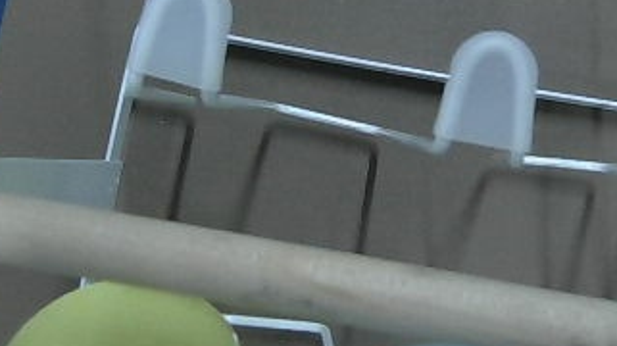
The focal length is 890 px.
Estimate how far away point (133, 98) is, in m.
0.35
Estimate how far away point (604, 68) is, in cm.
35.1
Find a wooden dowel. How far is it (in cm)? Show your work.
Position in the image: (248, 273)
Edge pixels: (433, 338), (445, 272)
Span in pixels = sqrt((445 - 433)^2 + (338 - 272)^2) = 67 px
True span: about 1.3 cm
Depth = focal length * true span / span in pixels = 890 * 1.3 / 67 = 17.3 cm
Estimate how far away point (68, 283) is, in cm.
34.0
